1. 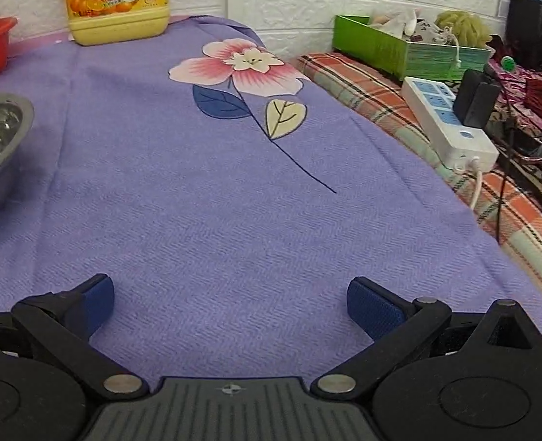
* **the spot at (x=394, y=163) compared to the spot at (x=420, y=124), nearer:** The spot at (x=394, y=163)
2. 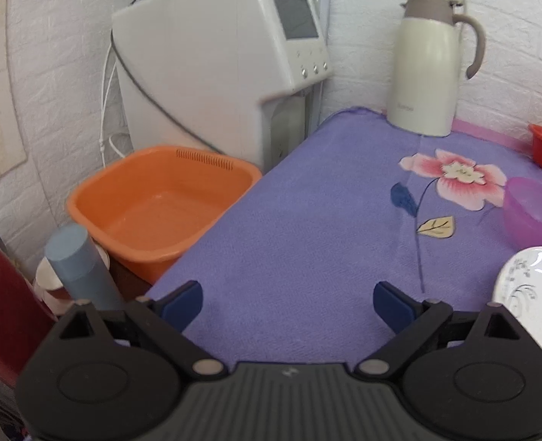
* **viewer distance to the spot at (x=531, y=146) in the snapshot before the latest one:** 17.5 inches
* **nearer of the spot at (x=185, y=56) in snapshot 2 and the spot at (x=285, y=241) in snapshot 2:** The spot at (x=285, y=241) in snapshot 2
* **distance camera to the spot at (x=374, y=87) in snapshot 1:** 20.6 inches
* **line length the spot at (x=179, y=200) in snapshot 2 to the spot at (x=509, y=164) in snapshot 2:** 25.4 inches
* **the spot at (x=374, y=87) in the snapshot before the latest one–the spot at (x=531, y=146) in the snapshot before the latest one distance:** 10.7 inches
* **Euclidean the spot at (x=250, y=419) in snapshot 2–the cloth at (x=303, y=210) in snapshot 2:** 8.5 inches
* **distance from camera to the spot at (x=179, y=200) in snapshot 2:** 23.4 inches
